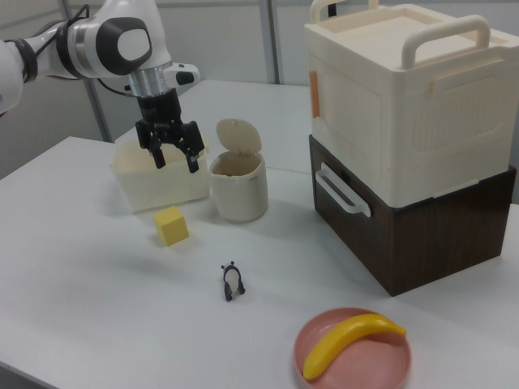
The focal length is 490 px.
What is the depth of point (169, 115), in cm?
91.9
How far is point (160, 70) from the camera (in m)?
0.875
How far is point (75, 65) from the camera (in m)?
0.803
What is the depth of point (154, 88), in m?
0.883
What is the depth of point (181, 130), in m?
0.951
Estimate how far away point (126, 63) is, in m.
0.792
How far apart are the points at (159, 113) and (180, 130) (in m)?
0.058
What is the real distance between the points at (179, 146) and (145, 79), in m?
0.141
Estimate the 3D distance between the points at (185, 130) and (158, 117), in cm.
5.4
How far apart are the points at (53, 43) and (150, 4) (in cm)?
17.2
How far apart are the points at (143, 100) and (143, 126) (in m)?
0.091
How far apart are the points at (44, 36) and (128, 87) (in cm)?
16.4
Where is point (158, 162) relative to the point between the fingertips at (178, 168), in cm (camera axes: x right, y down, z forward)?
-4.2, -1.4, 1.3
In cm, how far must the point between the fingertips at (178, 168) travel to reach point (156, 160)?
5.0
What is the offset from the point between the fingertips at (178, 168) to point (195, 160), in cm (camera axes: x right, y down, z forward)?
4.2, -1.4, -4.2
